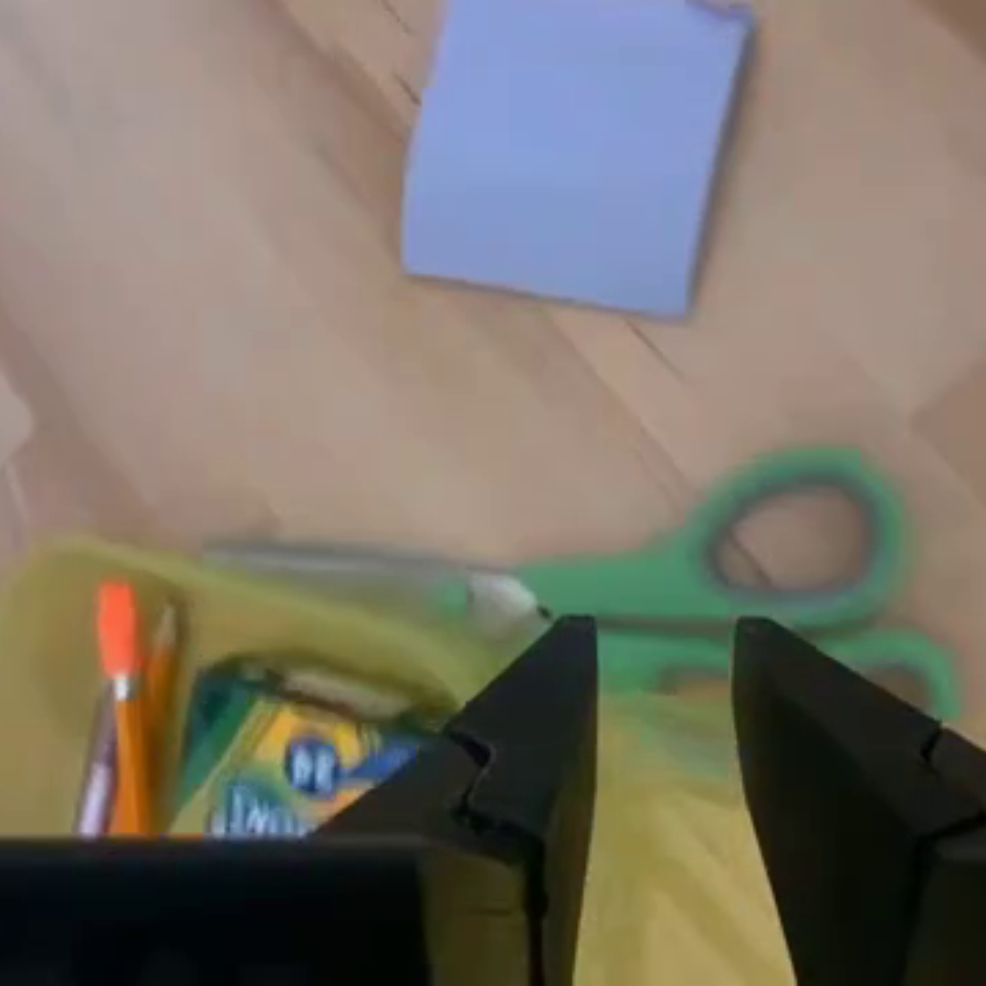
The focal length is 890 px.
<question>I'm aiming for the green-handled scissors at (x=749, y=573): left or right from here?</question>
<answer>right</answer>
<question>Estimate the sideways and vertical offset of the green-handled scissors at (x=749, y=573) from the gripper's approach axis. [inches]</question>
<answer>right: 1.0in / down: 1.3in</answer>
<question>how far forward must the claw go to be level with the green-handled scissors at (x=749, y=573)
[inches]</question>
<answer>about 3.6in</answer>
